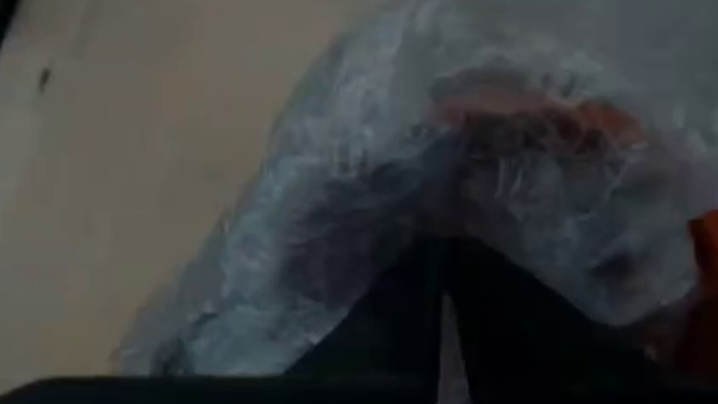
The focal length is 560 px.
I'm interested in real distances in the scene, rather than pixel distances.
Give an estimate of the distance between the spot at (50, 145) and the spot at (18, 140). About 1.5 centimetres.
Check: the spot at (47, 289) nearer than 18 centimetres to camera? No.
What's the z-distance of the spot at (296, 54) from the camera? About 21.5 centimetres.
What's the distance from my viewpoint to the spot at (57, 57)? About 23.6 centimetres.
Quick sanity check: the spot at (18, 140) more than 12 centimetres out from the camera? Yes.
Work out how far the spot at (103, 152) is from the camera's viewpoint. About 23.5 centimetres.
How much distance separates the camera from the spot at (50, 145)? About 24.0 centimetres.
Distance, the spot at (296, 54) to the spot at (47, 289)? About 14.5 centimetres.
